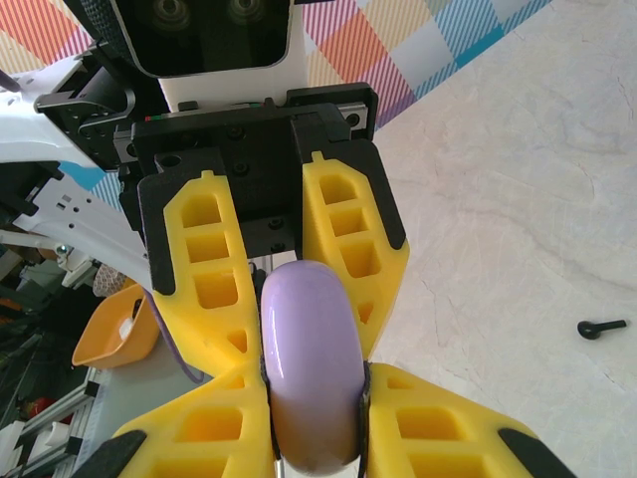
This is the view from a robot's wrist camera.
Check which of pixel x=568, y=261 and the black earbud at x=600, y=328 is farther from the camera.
pixel x=568, y=261
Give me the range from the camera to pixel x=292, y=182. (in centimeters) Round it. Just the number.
15
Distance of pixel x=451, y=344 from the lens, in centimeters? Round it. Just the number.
39
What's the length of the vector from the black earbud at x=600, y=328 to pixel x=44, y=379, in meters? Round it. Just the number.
3.68
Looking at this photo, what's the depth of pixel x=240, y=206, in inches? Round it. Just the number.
6
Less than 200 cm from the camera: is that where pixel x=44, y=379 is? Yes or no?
no
